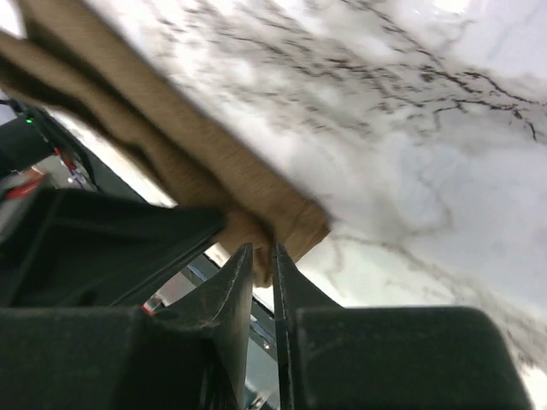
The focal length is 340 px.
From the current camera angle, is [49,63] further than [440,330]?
Yes

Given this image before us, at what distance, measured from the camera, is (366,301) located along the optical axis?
19.1 centimetres

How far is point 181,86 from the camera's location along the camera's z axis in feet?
0.58

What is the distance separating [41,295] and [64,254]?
0.082ft

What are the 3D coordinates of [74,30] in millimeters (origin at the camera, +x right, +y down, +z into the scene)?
(-117, -102, 192)

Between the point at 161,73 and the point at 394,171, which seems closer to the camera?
the point at 394,171

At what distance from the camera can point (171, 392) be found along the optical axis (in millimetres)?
50

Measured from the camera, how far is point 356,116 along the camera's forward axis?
115 mm

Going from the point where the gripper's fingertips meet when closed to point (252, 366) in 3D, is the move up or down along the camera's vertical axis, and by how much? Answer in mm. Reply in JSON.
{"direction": "down", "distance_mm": 260}

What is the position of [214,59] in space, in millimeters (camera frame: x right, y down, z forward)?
(-27, -64, 146)

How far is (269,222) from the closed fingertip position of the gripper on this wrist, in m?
0.02

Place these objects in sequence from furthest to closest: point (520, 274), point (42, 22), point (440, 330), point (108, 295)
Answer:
point (42, 22) → point (108, 295) → point (520, 274) → point (440, 330)

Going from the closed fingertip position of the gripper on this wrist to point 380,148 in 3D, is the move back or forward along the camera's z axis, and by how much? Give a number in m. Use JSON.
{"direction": "back", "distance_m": 0.032}

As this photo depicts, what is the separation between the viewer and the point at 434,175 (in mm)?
109

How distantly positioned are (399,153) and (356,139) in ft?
0.05

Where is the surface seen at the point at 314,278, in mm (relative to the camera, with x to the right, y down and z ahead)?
(25, 46, 215)

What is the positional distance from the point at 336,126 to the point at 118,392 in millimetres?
110

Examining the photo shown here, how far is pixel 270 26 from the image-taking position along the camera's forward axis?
4.53 inches

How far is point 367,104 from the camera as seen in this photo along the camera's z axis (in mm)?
110

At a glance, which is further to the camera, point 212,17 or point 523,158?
point 212,17

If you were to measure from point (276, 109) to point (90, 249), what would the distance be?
0.346 ft

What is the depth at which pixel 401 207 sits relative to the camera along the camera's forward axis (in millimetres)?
128

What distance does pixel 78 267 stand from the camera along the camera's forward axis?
144mm

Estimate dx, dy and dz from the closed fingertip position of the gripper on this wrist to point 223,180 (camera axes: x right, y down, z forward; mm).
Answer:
(-22, -33, 28)

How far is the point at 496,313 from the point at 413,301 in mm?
37

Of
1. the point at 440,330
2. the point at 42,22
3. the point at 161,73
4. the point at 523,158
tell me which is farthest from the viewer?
the point at 42,22
